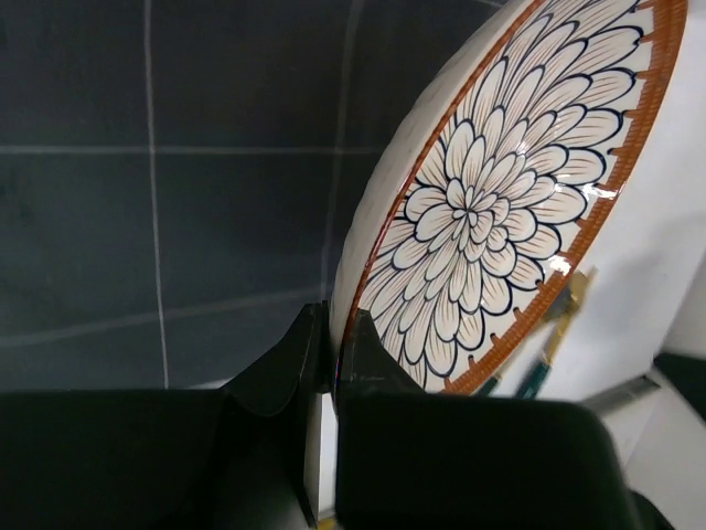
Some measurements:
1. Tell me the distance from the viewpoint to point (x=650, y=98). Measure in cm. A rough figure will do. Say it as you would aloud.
Nineteen centimetres
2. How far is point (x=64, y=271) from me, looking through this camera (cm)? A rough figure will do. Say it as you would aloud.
Twenty centimetres
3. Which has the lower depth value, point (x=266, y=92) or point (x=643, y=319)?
Point (x=266, y=92)
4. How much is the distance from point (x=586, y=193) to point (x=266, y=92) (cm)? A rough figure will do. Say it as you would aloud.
Seventeen centimetres
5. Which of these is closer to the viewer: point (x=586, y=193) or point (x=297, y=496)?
Point (x=297, y=496)
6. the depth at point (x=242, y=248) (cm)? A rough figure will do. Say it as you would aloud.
Twenty-four centimetres
